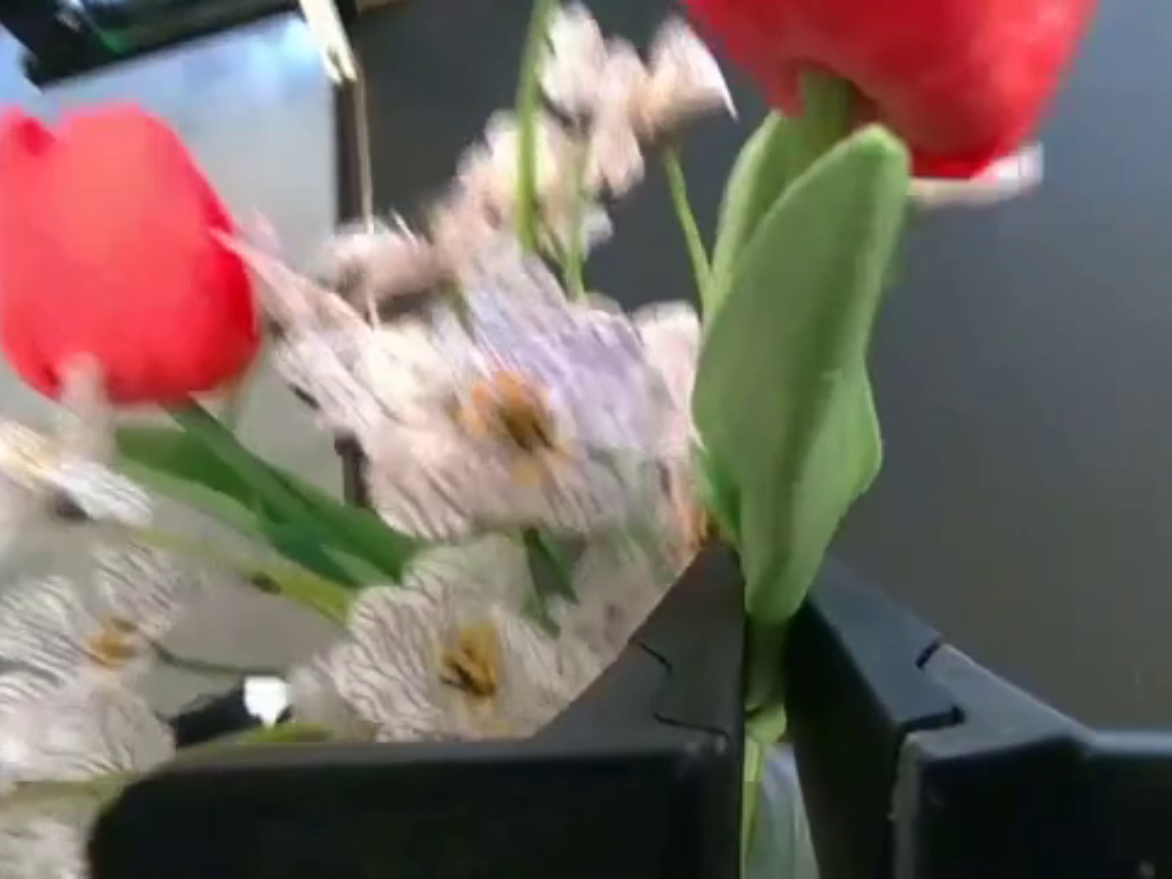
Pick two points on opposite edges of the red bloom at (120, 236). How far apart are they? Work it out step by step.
True size ≈ 4.4 cm
Edge pixels: (120, 108), (120, 401)
Size in pixels = 401 − 108 = 293 px
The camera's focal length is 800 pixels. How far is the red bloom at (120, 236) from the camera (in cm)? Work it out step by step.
Distance from the camera = focal length × true size / size in pixels = 800 × 4.4 / 293 = 12.0 cm
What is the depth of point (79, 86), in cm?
71.6
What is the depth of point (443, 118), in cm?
60.7
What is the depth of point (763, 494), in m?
0.082
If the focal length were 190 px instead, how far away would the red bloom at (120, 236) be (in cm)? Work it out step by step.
Distance from the camera = focal length × true size / size in pixels = 190 × 4.4 / 293 = 2.9 cm
